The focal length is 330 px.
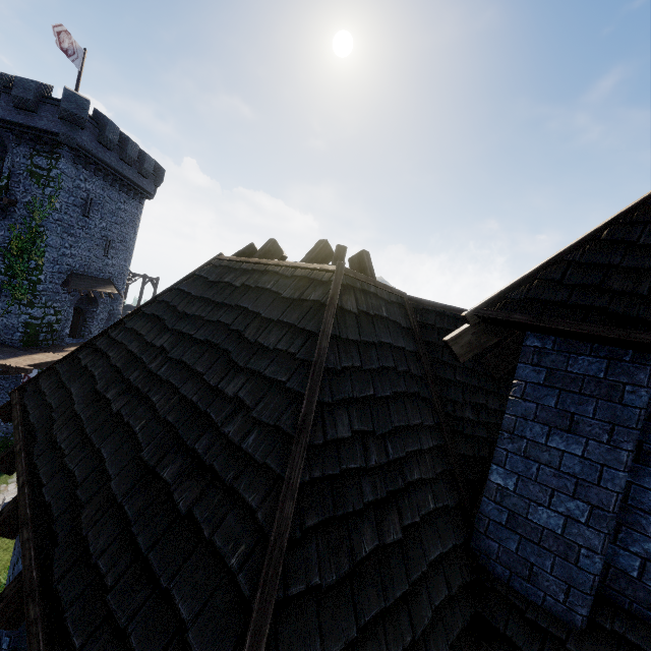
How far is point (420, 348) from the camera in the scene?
14.2 feet

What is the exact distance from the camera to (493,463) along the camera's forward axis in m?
3.43

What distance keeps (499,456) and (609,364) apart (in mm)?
1329

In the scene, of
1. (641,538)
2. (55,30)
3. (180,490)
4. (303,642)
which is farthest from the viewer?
(55,30)

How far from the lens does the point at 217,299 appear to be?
4543 mm

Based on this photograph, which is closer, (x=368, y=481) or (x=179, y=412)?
(x=368, y=481)

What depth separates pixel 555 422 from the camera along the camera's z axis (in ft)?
10.2

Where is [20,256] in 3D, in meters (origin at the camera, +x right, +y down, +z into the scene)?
(-20.39, -4.59, 21.78)

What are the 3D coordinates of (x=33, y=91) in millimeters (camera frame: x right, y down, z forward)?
(-18404, -14755, 20484)

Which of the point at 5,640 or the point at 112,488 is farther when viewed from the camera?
the point at 5,640

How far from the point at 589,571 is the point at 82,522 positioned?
4358 mm

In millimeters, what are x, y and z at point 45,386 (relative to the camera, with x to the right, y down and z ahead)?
(-4564, 986, 5301)

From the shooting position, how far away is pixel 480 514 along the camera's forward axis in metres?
3.44

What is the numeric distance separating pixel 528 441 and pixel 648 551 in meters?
1.13

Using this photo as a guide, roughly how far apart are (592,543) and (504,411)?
1.62 meters

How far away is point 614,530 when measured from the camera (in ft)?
9.43

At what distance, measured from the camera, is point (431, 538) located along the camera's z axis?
3055 millimetres

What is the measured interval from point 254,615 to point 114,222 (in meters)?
33.2

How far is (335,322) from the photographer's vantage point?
320 centimetres

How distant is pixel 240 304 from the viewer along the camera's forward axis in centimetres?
416

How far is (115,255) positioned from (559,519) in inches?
1349

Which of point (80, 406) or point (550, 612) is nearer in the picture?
point (550, 612)

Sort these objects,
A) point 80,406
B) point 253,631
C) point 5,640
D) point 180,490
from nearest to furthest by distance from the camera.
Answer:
point 253,631 < point 180,490 < point 80,406 < point 5,640
